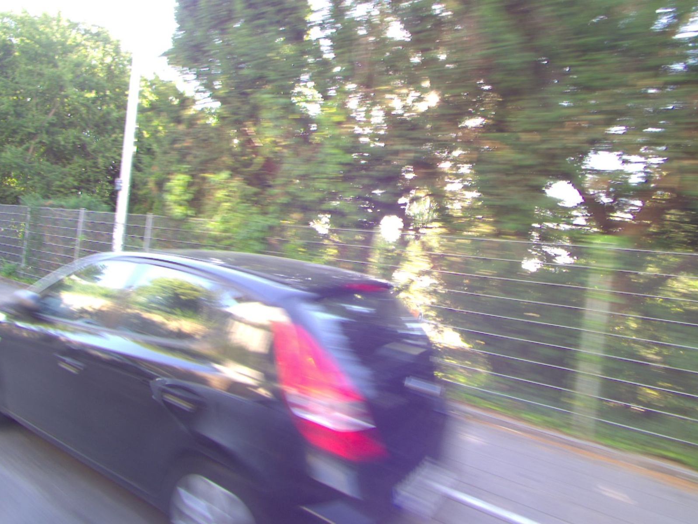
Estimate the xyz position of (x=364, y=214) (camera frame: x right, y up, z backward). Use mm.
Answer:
(214, 604, -5755)

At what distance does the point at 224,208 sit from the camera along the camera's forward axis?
7184mm

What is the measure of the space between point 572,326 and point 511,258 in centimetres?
96

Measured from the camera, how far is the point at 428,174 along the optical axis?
556cm

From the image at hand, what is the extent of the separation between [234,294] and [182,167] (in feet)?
20.1

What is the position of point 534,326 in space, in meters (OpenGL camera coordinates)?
(2.20, -0.74, -5.05)

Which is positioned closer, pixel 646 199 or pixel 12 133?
pixel 646 199

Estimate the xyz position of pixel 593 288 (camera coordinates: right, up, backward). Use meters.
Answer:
(2.45, -0.25, -4.25)

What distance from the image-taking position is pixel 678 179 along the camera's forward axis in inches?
153

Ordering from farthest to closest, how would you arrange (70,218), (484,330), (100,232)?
(100,232), (70,218), (484,330)

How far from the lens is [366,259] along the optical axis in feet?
22.8

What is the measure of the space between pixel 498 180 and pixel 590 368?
2074 millimetres

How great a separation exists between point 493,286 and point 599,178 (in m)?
1.80

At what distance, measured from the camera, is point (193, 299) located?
270 centimetres

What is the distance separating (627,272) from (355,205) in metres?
3.34

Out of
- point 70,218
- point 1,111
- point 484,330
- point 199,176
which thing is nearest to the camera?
point 484,330

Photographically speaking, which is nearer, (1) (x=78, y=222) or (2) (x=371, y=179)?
(2) (x=371, y=179)

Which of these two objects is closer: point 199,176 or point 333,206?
point 333,206

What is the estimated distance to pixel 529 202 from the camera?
462cm

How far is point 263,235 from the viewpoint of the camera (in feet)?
21.5

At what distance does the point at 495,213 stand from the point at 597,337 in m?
1.60

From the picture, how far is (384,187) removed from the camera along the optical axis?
6155mm

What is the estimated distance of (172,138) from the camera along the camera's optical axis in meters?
7.83
